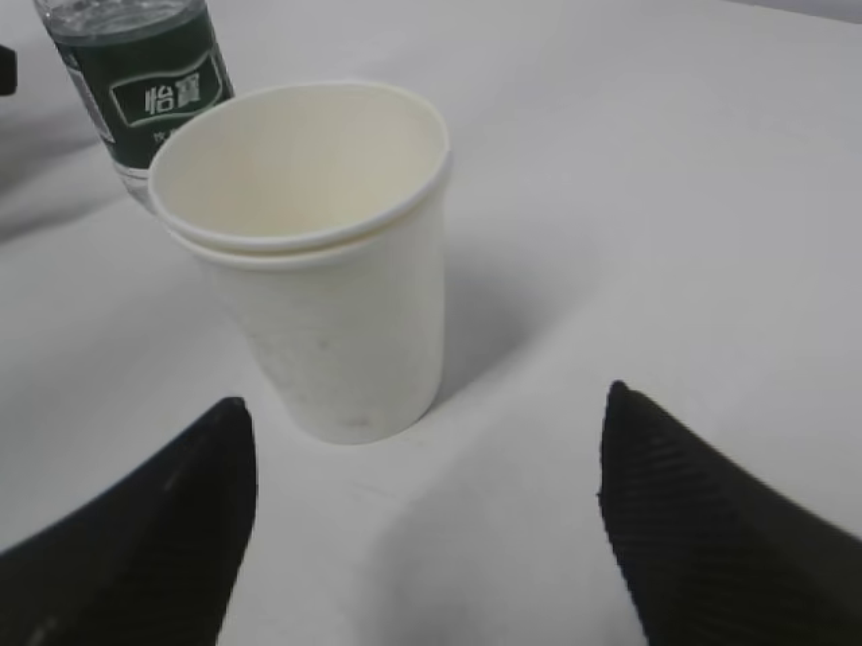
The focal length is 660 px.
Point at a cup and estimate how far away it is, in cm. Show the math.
Pixel: (420, 407)
Opposite edges: (300, 85), (300, 425)
Apparent span = 425 − 85 = 340 px
True span ≈ 9.9 cm
Depth = focal length × true span ÷ apparent span = 660 × 9.9 ÷ 340 = 19.2 cm
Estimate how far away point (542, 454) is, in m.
0.193
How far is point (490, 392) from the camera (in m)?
0.212
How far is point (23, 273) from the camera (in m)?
0.288
